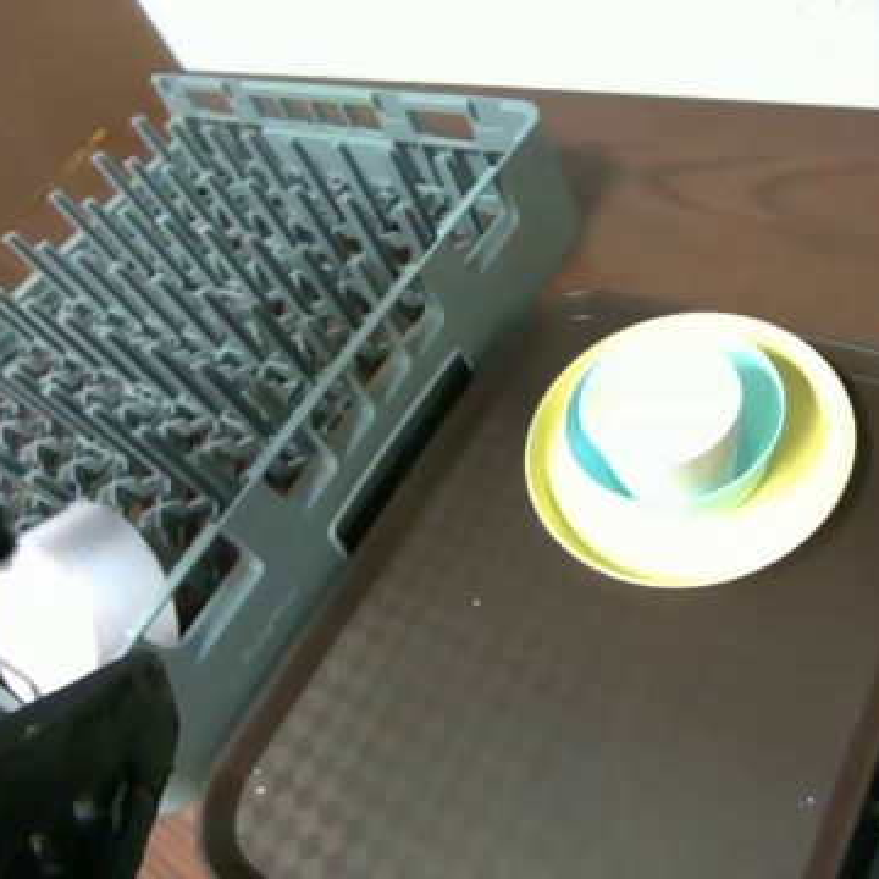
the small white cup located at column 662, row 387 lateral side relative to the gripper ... right
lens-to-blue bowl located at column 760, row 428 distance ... 400 mm
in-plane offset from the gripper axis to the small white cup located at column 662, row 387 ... right 50 mm / down 65 mm
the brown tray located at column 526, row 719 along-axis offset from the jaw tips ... 231 mm
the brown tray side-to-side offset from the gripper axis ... left 16 mm
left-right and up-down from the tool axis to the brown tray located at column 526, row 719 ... left 16 mm / down 224 mm
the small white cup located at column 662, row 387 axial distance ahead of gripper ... 285 mm
